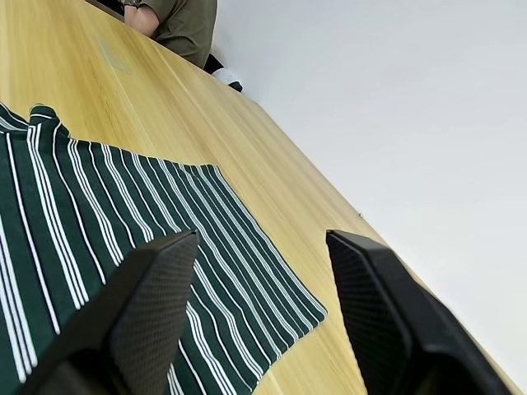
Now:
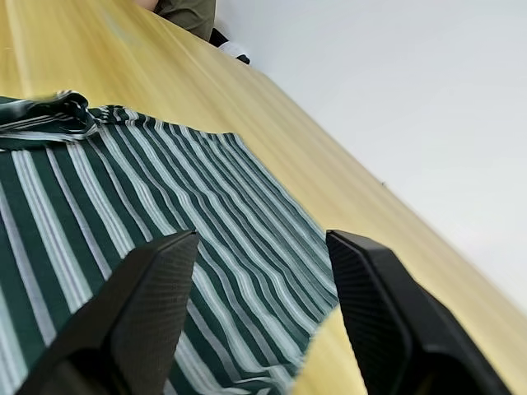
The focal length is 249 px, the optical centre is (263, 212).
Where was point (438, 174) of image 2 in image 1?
[412, 209]
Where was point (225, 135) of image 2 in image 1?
[203, 167]
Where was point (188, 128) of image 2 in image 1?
[165, 161]
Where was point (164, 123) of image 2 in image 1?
[141, 157]
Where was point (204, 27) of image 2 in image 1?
[199, 55]
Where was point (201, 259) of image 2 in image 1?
hidden
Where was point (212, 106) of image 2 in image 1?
[196, 136]
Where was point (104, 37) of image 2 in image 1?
[95, 65]
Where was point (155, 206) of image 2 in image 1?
[116, 245]
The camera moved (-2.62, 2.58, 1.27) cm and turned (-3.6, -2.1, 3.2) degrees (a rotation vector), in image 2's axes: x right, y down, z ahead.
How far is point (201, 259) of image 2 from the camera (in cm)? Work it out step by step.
Same point in image 1: hidden, so can't triangulate
Depth by eye ≈ 19.7 cm
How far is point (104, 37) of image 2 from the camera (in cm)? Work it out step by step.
Same point in image 1: (95, 65)
Lens distortion: small
With the camera's turn undone = (95, 65) rotated by (3.6, 2.1, -3.2) degrees = (93, 57)
Parallax in y = 57 − 37 = 20 px
Pixels from centre = 57 − 212 = -155 px
Depth = (focal length × move down − pixels from centre × move ahead) ÷ parallax = (249 × 2.58 − (-155) × 1.27) ÷ 20 = (642.42 − (-196.85)) ÷ 20 = 839.27 ÷ 20 = 42.0 cm
